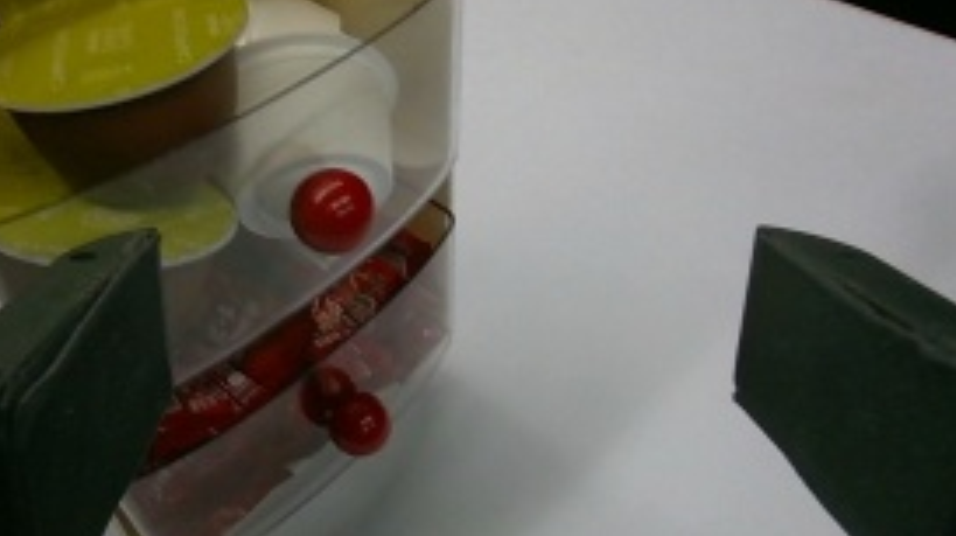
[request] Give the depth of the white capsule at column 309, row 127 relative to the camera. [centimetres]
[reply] 14.7 cm
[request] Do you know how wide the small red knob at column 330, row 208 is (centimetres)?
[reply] 1.6 cm
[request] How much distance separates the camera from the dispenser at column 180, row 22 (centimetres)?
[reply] 15.8 cm
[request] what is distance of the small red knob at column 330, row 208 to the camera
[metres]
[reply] 0.147 m
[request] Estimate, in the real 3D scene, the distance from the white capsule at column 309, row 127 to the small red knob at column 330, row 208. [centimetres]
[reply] 1.6 cm
